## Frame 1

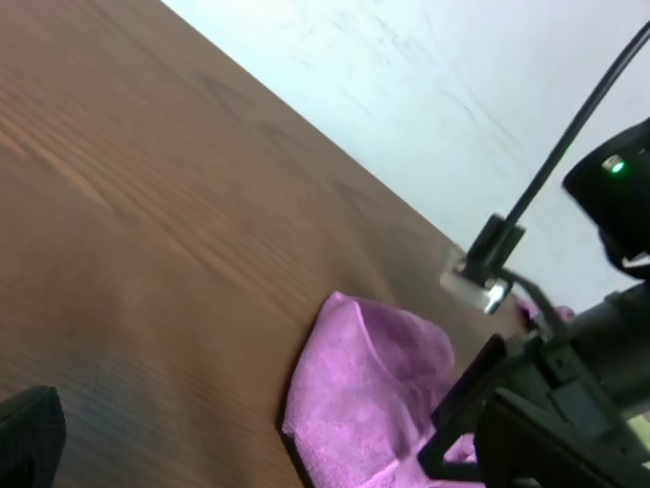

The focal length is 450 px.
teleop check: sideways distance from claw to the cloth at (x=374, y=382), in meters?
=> Right by 0.076 m.
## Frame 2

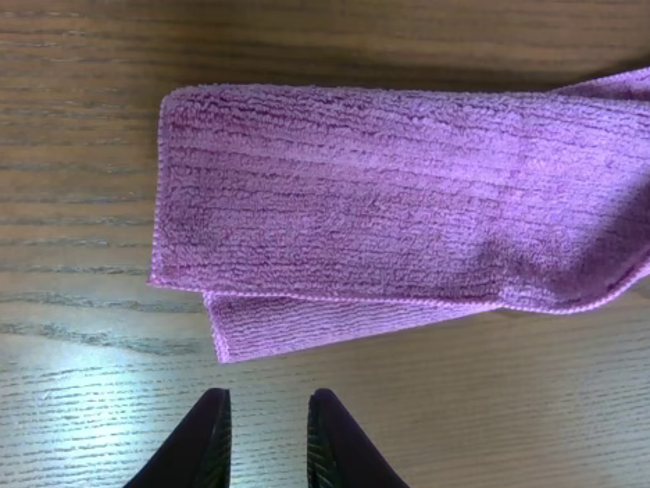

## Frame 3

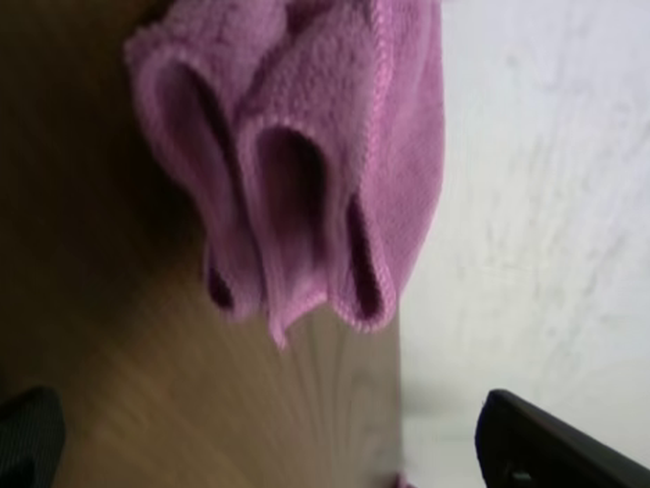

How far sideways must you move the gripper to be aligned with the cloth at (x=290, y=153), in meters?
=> Right by 0.007 m.
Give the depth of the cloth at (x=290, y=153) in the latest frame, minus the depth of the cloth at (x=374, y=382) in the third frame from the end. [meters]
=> -0.202 m.
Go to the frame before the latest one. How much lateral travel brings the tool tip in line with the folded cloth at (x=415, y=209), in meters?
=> Right by 0.063 m.
